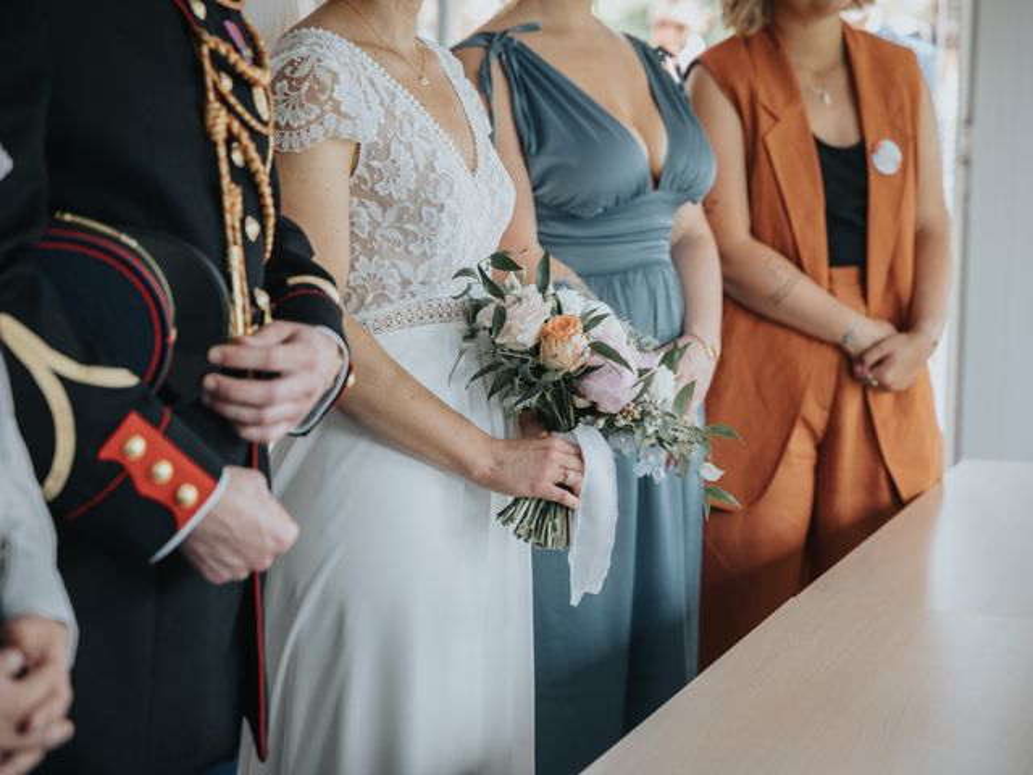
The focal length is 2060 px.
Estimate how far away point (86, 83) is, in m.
1.965
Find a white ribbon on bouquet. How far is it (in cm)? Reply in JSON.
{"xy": [593, 515], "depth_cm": 266.0}
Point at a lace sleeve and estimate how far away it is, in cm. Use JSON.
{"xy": [322, 92], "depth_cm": 247.8}
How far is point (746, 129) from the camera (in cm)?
362.7
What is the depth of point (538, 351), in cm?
260.8
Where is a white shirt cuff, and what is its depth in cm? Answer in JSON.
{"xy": [331, 391], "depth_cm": 217.6}
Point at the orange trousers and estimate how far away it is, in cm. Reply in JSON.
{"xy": [799, 504], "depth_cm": 364.0}
